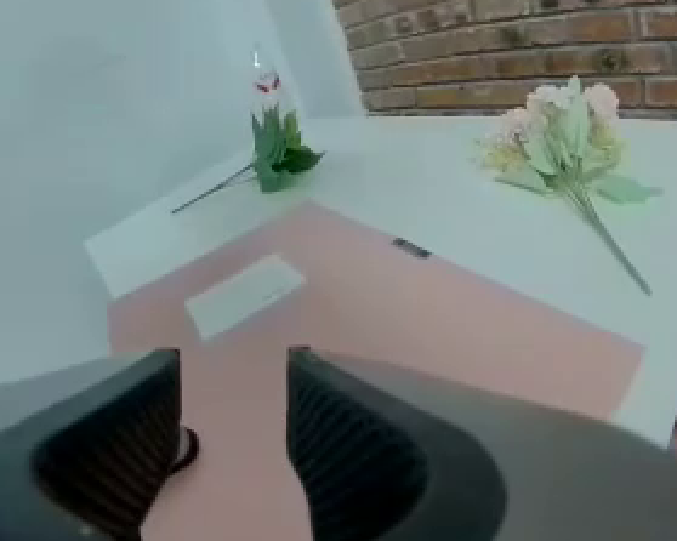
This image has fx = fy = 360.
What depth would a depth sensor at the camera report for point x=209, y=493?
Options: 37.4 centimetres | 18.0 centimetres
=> 18.0 centimetres
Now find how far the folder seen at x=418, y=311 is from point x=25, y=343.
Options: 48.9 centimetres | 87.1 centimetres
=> 87.1 centimetres
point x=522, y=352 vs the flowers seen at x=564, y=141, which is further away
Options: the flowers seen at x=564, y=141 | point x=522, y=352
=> the flowers seen at x=564, y=141
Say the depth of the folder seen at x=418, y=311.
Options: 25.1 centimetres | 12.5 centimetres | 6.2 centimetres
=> 25.1 centimetres
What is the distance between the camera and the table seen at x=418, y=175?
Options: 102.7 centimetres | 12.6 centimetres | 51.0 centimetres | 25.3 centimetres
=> 51.0 centimetres
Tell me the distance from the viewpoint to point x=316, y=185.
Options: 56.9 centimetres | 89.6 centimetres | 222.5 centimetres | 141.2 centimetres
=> 56.9 centimetres
